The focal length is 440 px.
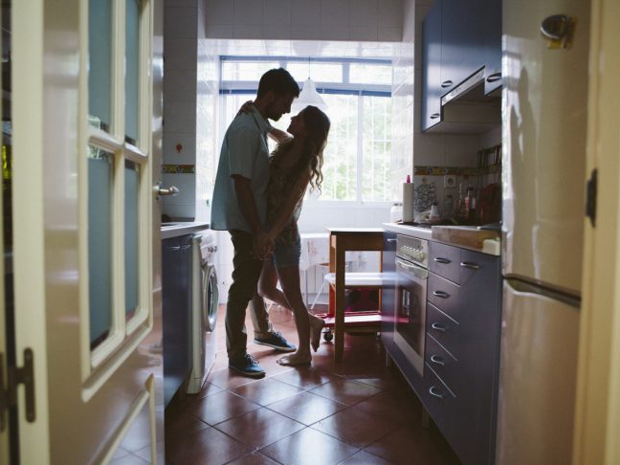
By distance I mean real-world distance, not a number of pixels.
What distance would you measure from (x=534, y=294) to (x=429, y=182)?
6.83 feet

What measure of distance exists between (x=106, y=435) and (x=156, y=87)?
30.4 inches

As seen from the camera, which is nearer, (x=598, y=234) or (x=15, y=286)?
(x=15, y=286)

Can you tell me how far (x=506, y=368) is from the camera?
1.11 meters

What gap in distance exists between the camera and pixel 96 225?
0.73 meters

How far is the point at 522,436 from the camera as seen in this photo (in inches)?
40.7

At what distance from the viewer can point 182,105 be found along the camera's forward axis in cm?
296

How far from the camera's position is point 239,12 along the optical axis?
3323 mm

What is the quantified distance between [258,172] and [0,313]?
197 centimetres

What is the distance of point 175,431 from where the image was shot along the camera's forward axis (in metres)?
1.85

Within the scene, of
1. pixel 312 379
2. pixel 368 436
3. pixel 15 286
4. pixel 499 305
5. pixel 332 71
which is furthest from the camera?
pixel 332 71

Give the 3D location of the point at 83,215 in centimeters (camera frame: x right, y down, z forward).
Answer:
(-31, -2, 60)

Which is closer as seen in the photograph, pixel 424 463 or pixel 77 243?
pixel 77 243

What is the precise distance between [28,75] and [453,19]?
2374 millimetres

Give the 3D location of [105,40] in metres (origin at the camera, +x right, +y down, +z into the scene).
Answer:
(-0.35, -0.33, 0.76)

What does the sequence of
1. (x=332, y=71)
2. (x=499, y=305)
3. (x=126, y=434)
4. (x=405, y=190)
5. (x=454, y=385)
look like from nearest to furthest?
(x=126, y=434) < (x=499, y=305) < (x=454, y=385) < (x=405, y=190) < (x=332, y=71)

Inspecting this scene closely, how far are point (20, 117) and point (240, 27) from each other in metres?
3.19

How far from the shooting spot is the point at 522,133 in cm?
105

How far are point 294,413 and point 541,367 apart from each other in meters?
1.35

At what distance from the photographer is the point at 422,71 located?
2983 mm

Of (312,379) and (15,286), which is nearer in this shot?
(15,286)

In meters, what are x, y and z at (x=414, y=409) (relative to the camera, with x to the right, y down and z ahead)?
(0.50, 0.85, 2.13)

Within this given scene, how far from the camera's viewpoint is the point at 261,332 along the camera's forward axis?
304 cm
